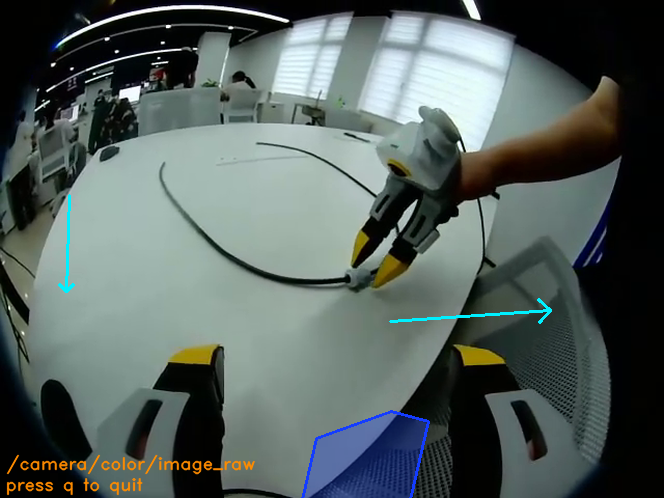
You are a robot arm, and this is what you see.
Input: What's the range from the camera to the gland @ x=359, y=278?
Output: About 25.8 centimeters
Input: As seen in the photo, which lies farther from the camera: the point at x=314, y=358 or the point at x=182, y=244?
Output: The point at x=182, y=244
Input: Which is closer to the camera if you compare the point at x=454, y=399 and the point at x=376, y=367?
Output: The point at x=454, y=399
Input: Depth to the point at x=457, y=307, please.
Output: About 28.5 centimeters
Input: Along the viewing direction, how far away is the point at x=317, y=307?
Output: About 23.1 centimeters
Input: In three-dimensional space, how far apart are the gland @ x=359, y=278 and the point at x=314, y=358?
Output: About 11.0 centimeters
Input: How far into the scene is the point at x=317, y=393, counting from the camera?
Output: About 15.9 centimeters
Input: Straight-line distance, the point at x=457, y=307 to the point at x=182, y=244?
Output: About 39.8 centimeters
